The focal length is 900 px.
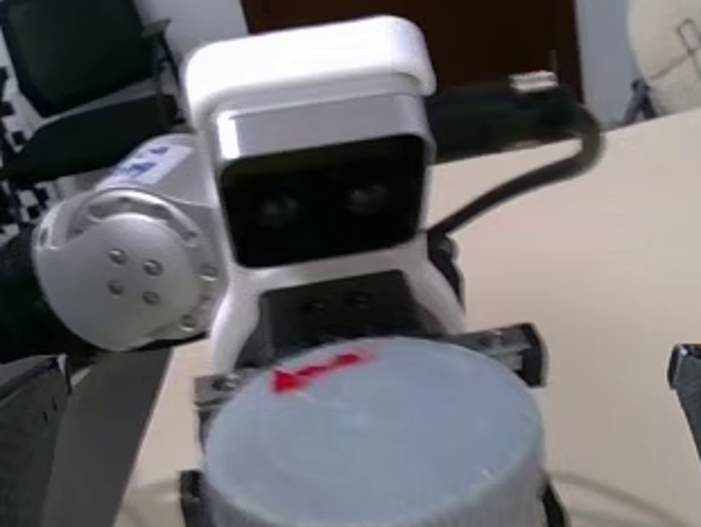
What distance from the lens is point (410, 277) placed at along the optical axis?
0.209 m

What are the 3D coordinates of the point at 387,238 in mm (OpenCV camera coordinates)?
(8, -6, 198)

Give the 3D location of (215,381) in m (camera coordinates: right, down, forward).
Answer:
(-0.031, 0.027, 0.205)

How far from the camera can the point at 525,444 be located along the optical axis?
4.71 inches

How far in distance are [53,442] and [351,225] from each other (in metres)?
0.106

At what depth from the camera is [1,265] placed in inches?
12.24

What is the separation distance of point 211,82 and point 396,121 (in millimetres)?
37

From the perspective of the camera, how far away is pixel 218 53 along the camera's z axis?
180 millimetres

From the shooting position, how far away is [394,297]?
8.02 inches

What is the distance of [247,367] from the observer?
0.678ft

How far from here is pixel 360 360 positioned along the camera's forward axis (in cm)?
15.2

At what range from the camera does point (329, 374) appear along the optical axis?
0.484 ft

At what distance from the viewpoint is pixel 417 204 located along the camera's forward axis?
0.192 m

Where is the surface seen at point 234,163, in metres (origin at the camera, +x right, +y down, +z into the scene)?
(-0.022, -0.019, 0.168)

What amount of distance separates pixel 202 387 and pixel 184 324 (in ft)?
0.350

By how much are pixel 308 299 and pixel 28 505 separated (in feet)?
0.400
